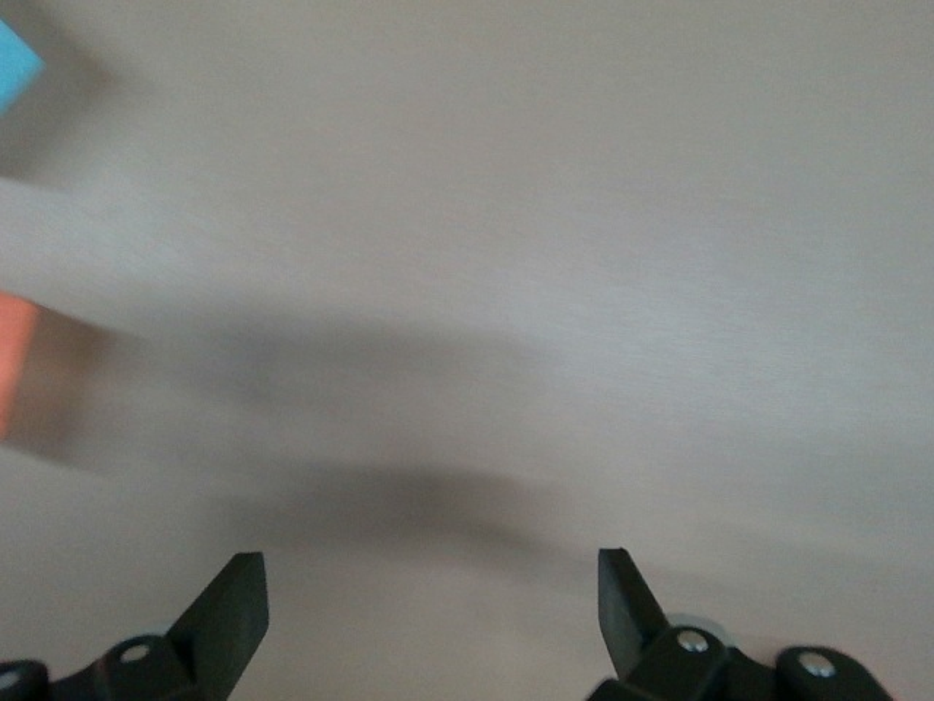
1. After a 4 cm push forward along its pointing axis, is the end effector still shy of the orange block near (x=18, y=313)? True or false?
True
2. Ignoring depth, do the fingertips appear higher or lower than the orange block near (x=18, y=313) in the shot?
The fingertips are lower in the shot.
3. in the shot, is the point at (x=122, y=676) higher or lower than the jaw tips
In the shot, the point at (x=122, y=676) appears lower than the jaw tips.
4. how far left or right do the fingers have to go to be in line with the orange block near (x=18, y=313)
The lateral move that lines the hand up with the orange block near (x=18, y=313) is 18.0 cm left.
